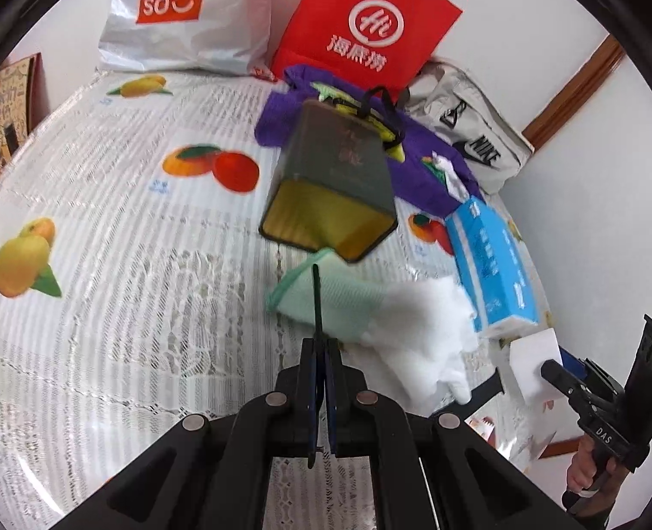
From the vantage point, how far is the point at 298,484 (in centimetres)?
11.0

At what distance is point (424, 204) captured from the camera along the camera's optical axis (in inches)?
11.96

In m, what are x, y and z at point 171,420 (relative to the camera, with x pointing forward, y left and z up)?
(0.101, 0.079, -0.079)

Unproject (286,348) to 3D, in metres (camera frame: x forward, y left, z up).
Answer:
(0.151, 0.024, -0.050)

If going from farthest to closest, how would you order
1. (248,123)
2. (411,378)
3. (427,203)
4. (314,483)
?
(427,203), (248,123), (411,378), (314,483)

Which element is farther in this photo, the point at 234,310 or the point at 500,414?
the point at 500,414

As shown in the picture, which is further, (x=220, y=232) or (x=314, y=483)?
(x=220, y=232)

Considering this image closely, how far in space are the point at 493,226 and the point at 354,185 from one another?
21.1 cm

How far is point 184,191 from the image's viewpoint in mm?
173

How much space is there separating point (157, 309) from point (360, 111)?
22.8 centimetres

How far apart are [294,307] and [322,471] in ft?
0.336

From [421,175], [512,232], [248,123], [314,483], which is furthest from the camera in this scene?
[512,232]

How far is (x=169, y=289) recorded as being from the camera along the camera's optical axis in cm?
13.6

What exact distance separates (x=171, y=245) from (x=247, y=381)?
0.097 m

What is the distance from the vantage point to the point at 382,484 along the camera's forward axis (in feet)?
0.134

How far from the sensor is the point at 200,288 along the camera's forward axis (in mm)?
146

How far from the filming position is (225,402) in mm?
119

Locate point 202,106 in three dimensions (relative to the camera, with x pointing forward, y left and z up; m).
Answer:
(0.230, 0.134, 0.177)

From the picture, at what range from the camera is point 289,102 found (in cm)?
21.0

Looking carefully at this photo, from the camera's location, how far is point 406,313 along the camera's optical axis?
6.02 inches

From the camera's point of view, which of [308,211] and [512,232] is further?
[512,232]

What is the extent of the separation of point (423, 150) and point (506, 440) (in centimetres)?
45.4

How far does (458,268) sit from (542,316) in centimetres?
30.8
